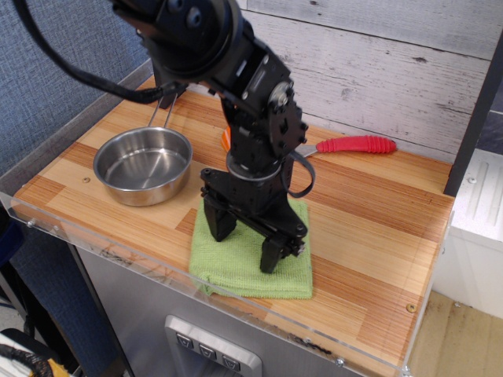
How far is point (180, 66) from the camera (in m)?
0.221
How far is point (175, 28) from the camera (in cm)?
19.7
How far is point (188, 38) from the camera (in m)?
0.205
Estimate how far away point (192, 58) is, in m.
0.217
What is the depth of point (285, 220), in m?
0.363
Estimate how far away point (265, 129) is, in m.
0.314
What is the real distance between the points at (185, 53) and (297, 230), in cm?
17.9
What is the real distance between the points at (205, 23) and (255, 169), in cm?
13.5
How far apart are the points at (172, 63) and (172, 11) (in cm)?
3.3
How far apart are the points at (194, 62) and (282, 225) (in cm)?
17.3
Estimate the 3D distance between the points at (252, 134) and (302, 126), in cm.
3.9
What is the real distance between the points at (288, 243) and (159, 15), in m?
0.222
